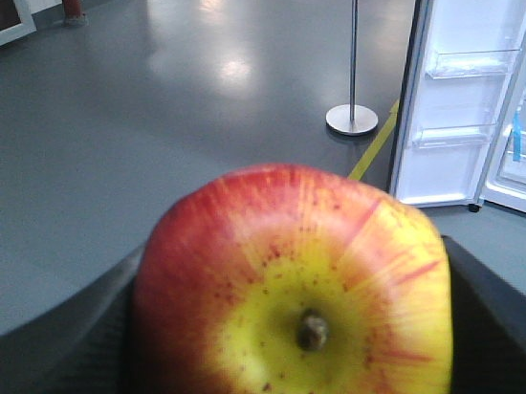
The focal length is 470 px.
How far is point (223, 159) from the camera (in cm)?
222.1
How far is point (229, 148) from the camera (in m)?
2.29
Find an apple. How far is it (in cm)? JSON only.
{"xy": [290, 279], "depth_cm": 8.8}
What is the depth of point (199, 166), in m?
2.17
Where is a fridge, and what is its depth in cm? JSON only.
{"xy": [504, 121], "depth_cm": 168.1}
